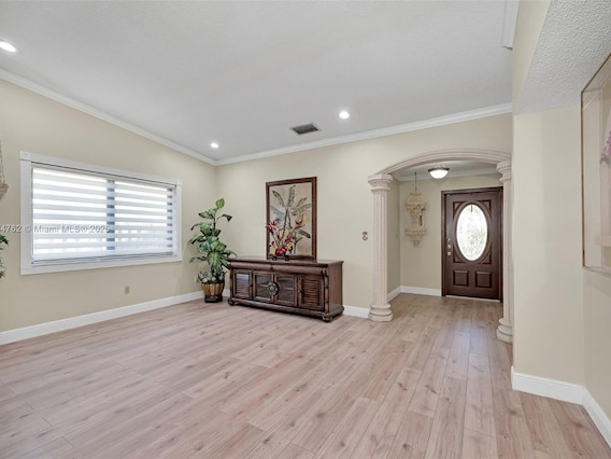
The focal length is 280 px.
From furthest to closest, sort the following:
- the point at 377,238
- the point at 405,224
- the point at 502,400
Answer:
the point at 405,224 → the point at 377,238 → the point at 502,400

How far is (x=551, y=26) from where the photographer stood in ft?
4.54

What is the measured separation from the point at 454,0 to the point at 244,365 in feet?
11.6

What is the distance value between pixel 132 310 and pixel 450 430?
4610 mm

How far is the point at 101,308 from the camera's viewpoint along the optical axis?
429 cm

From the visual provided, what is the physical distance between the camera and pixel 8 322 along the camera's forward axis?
3.48m

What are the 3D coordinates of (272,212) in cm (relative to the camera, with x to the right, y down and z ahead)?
(-59, -30, 526)

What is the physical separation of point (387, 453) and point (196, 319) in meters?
3.38

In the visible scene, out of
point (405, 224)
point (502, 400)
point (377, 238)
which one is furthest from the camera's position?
point (405, 224)

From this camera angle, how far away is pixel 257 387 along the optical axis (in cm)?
239

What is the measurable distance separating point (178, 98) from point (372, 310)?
3.96 meters

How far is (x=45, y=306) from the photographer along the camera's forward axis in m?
3.78

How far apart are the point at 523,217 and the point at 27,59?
16.8 ft

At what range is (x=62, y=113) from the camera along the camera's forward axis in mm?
3939

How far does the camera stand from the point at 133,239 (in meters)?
4.81

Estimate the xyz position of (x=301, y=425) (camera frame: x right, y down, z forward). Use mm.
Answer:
(-21, 1309, 1908)

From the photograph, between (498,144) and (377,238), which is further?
(377,238)

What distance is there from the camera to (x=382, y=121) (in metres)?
3.93

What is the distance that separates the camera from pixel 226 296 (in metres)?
5.71

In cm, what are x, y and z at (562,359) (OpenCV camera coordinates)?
(198, 100, 211)

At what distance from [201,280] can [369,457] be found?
4.36 meters

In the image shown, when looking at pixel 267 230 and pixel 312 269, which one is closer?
pixel 312 269
